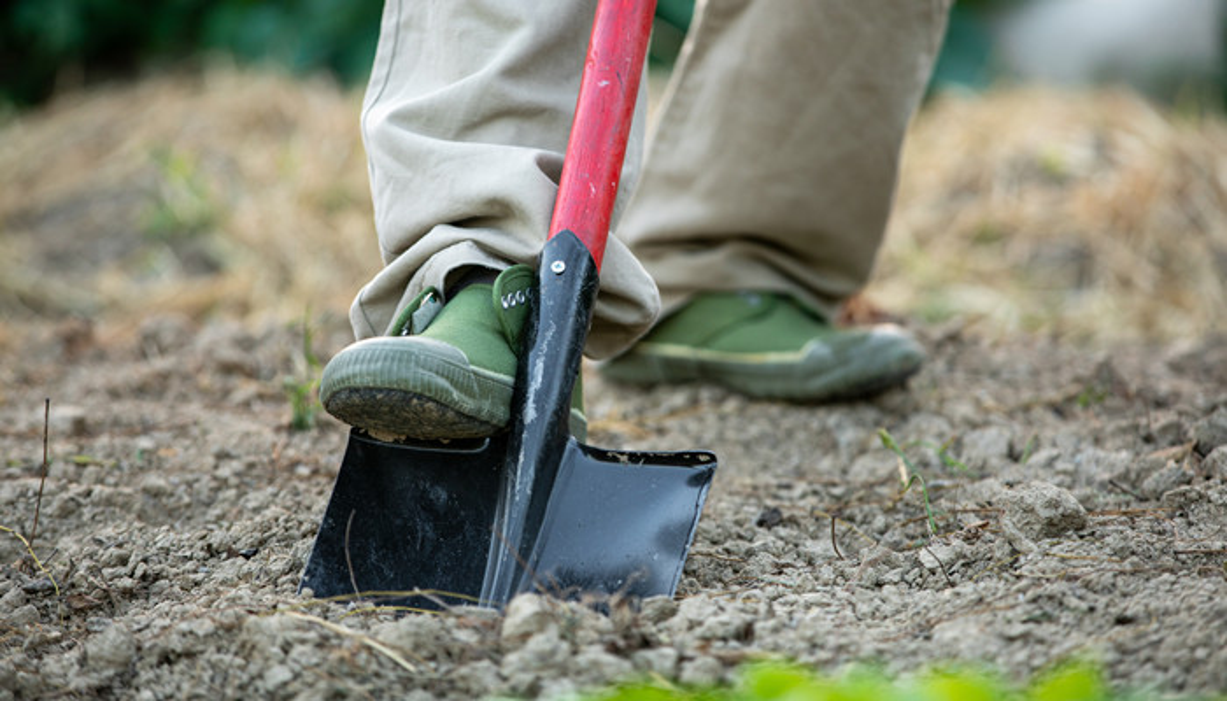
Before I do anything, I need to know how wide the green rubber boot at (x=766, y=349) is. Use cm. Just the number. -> 8.4
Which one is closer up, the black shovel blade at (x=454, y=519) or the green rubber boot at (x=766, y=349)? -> black shovel blade
